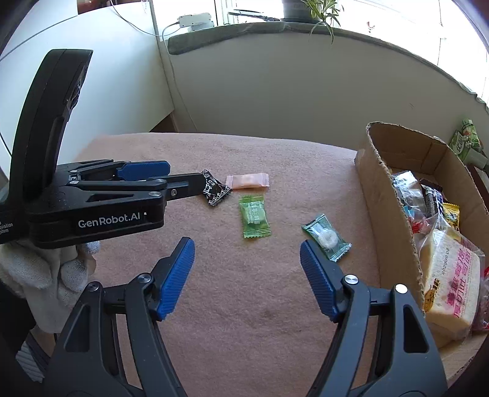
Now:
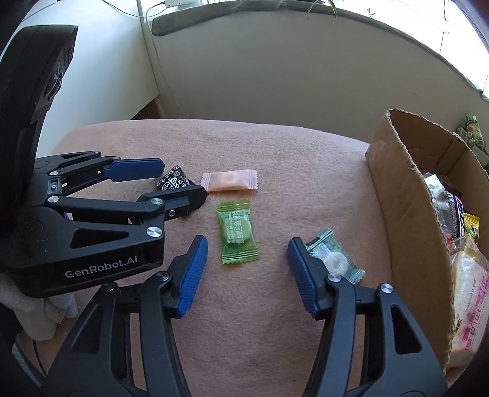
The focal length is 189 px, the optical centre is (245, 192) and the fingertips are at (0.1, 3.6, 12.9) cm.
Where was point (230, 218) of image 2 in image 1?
[249, 206]
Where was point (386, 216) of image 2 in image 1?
[368, 204]
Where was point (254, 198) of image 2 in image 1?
[266, 193]
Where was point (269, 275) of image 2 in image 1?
[278, 246]
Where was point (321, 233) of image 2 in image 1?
[317, 217]
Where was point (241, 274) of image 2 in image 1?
[258, 245]
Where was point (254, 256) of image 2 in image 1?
[267, 233]
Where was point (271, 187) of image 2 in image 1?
[279, 185]
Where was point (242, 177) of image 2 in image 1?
[257, 178]
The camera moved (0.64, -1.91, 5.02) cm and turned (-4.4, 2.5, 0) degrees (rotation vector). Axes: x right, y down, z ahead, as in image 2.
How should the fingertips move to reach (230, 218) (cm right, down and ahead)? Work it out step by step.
Same point in image 1: (249, 206)
Lens distortion: small
With the camera's turn undone = (249, 206) rotated by (4.4, -2.5, 0) degrees = (241, 191)
Parallax in y = 191 - 218 = -27 px
Pixels from centre = 191 - 192 = -1 px
Depth = (focal length * move down - pixels from centre * move ahead) / parallax = (189 * (-1.91) - (-1) * 5.02) / (-27) = (-360.99 - (-5.02)) / (-27) = -355.97 / (-27) = 13.2 cm
Right of the camera = (x - centre x) * depth / focal length = (230 - 245) * 13.2 / 189 = -1.0 cm
Down from the camera = (y - centre y) * depth / focal length = (218 - 192) * 13.2 / 189 = 1.8 cm
From the fingertips = (right, down, depth) - fingertips = (-1.0, 1.8, 13.2) - (0.1, 3.6, 12.9) = (-1.1, -1.8, 0.3) cm
If I closed now, would that point be between the fingertips? maybe
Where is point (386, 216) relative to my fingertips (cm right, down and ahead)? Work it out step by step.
Same point in image 1: (368, 204)
Lens distortion: too large to triangulate
Estimated depth ~ 12.0 cm
Right of the camera ~ 11.3 cm
Down from the camera ~ 1.9 cm
From the fingertips = (right, down, depth) - fingertips = (11.3, 1.9, 12.0) - (0.1, 3.6, 12.9) = (11.2, -1.7, -0.9) cm
If I closed now, would that point be between the fingertips? no
